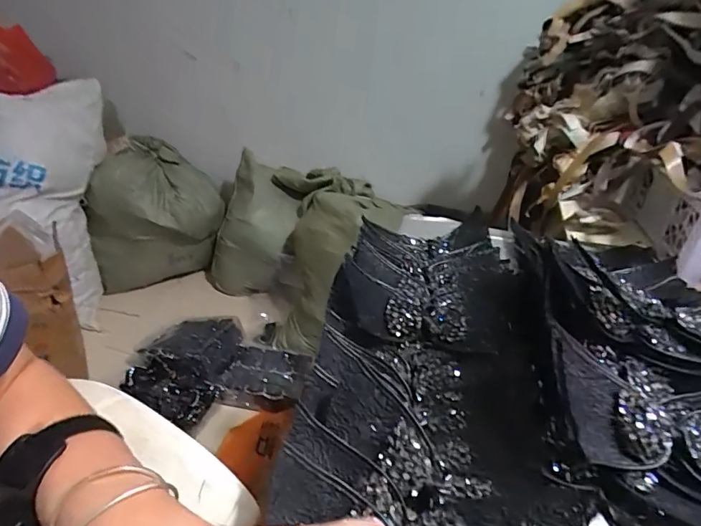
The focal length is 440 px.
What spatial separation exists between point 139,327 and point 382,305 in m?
1.362

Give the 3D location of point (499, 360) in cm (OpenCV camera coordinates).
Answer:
(14.5, 9.5, 43.3)

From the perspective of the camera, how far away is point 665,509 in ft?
1.103

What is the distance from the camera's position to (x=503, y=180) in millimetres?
1311

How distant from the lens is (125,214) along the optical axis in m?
1.518

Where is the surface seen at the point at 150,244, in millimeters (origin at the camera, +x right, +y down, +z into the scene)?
(-708, -65, 1576)

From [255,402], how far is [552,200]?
921 millimetres

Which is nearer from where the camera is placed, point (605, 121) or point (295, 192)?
point (605, 121)

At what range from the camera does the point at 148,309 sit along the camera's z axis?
160.9 centimetres

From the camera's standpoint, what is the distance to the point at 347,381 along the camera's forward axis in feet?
1.230

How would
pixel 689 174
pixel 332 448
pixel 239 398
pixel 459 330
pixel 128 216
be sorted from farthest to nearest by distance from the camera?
pixel 128 216 → pixel 239 398 → pixel 689 174 → pixel 459 330 → pixel 332 448

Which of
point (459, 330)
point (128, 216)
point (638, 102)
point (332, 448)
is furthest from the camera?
point (128, 216)

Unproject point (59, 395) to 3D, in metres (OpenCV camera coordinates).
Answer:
(-0.216, 0.099, 0.330)

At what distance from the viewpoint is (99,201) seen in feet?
4.980

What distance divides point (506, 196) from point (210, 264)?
3.790 feet

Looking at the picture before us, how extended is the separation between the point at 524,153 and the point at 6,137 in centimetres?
137.6

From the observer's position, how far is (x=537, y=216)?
38.53 inches

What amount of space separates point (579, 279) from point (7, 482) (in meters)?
0.522

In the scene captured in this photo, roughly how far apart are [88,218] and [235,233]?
1.592 ft

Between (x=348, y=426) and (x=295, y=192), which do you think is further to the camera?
(x=295, y=192)

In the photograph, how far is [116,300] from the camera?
1593mm

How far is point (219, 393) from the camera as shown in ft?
4.086

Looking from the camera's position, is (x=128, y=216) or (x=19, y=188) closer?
(x=19, y=188)
